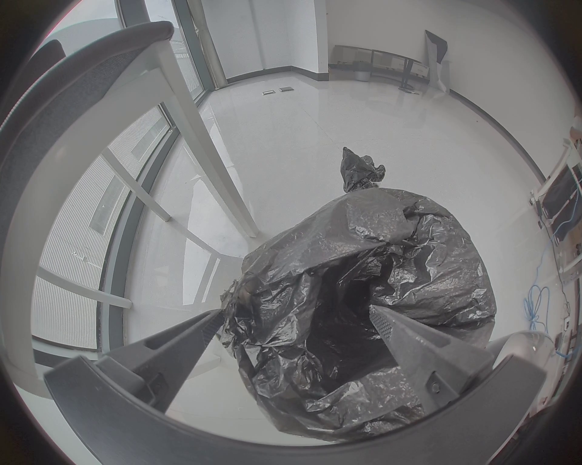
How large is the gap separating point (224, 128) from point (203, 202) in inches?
24.09

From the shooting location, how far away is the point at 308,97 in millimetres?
928

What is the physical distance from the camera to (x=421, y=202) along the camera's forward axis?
129mm

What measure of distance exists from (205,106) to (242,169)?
1.39 meters

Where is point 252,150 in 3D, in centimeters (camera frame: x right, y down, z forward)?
(-16.4, -35.5, 61.8)

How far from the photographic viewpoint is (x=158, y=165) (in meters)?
0.66

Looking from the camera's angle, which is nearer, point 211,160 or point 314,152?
point 211,160

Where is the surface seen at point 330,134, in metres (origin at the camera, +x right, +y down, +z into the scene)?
(0.178, -0.445, 0.626)

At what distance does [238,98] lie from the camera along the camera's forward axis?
1.15 meters

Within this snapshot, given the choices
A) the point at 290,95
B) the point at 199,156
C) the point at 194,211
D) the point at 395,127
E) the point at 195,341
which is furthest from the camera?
the point at 290,95

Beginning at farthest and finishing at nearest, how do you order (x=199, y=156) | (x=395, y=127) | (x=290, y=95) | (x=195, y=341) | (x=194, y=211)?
1. (x=290, y=95)
2. (x=395, y=127)
3. (x=194, y=211)
4. (x=199, y=156)
5. (x=195, y=341)

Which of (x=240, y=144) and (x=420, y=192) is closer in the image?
(x=420, y=192)

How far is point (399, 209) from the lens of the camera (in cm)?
11.6

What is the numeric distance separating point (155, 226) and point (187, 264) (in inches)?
10.46

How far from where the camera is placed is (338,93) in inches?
38.03

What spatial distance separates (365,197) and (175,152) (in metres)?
1.09

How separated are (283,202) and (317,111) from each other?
72.1 centimetres

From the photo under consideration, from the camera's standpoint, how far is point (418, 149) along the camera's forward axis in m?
0.55

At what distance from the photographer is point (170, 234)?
1.495 ft

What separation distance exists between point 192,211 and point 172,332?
21.15 inches

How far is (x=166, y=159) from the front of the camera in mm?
716

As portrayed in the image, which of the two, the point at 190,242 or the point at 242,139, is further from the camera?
the point at 242,139

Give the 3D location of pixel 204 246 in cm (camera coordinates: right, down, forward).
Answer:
(-24.8, 4.0, 41.7)
